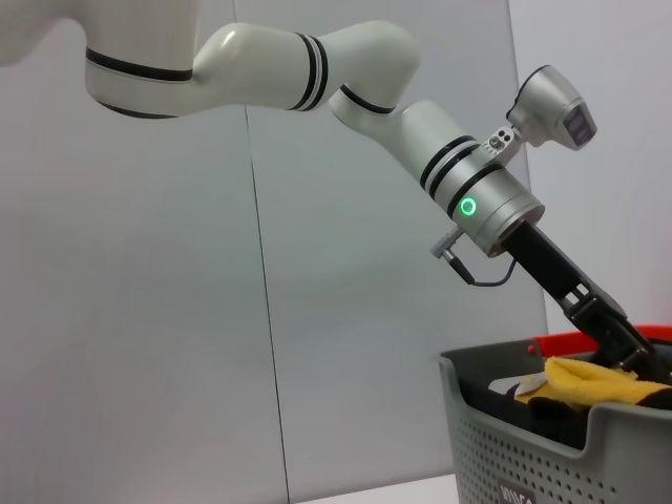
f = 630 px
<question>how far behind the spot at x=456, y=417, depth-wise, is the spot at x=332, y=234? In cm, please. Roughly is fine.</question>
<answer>24 cm</answer>
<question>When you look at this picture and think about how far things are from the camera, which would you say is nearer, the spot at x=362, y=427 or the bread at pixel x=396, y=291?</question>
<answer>The camera can't see the bread from here.</answer>
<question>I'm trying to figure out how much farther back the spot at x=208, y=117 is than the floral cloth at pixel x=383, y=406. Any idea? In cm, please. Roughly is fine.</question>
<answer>I can't answer that: there isn't a floral cloth in the photo.</answer>
